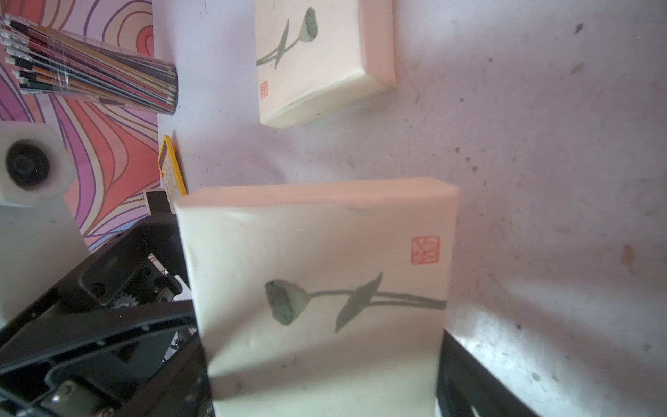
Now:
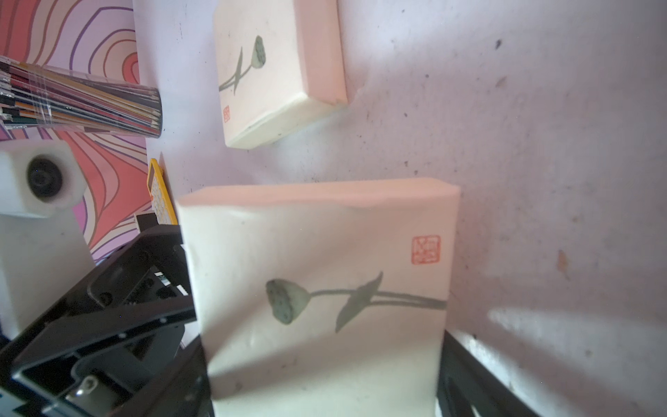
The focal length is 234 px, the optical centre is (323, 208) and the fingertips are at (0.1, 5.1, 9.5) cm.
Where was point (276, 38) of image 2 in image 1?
[332, 10]
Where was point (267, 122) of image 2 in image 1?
[311, 99]
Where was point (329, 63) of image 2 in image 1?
[383, 42]
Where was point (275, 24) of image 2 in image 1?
out of view
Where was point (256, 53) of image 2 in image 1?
[306, 26]
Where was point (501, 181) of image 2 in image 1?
[565, 171]
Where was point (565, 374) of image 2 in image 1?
[617, 367]
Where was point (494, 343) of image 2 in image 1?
[541, 334]
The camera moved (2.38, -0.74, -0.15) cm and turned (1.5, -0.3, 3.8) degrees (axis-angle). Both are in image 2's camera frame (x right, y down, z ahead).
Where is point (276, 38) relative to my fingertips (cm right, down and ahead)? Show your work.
Same point in image 1: (332, 10)
Lens distortion: small
Without the rotation = (332, 10) rotated by (-1.5, 0.3, -3.8) degrees = (320, 20)
Disparity in x = 320 − 276 = 44 px
Pixels from centre = 320 − 323 = -3 px
Depth = (focal length × move right − pixels from centre × move ahead) / disparity = (234 × 2.38 − (-3) × (-0.15)) / 44 = (556.92 − 0.45) / 44 = 556.47 / 44 = 12.6 cm
Right of the camera ≈ -2.6 cm
Down from the camera ≈ -8.5 cm
Offset = (right, down, depth) − fingertips = (-2.6, -8.5, 12.6) − (0.1, 5.1, 9.5) = (-2.7, -13.6, 3.1) cm
Between the fingers? no
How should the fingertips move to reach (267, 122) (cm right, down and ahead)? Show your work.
Same point in image 1: (311, 99)
Lens distortion: small
Without the rotation = (311, 99) rotated by (-1.5, 0.3, -3.8) degrees = (305, 107)
Disparity in x = 305 − 267 = 38 px
Pixels from centre = 305 − 323 = -18 px
Depth = (focal length × move right − pixels from centre × move ahead) / disparity = (234 × 2.38 − (-18) × (-0.15)) / 38 = (556.92 − 2.7) / 38 = 554.22 / 38 = 14.6 cm
Right of the camera ≈ -3.5 cm
Down from the camera ≈ -5.0 cm
Offset = (right, down, depth) − fingertips = (-3.5, -5.0, 14.6) − (0.1, 5.1, 9.5) = (-3.6, -10.1, 5.1) cm
Between the fingers? no
